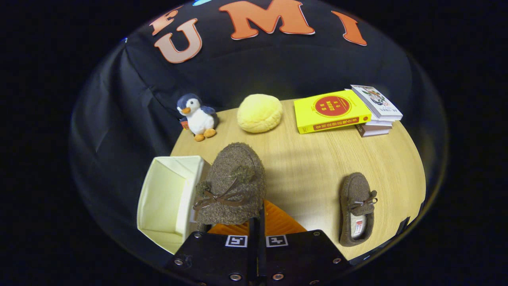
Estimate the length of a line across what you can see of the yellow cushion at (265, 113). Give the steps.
Physical size ≈ 16.0 cm
Endpoints: (236, 113), (282, 113)
Apparent size = 282 − 236 = 46 px
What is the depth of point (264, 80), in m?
0.562
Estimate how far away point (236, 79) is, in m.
0.574
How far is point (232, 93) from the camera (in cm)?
66.2
